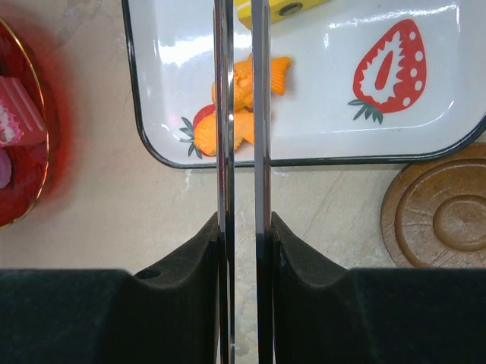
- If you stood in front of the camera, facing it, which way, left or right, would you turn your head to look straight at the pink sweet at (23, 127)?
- Right
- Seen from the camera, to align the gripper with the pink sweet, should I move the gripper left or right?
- Left
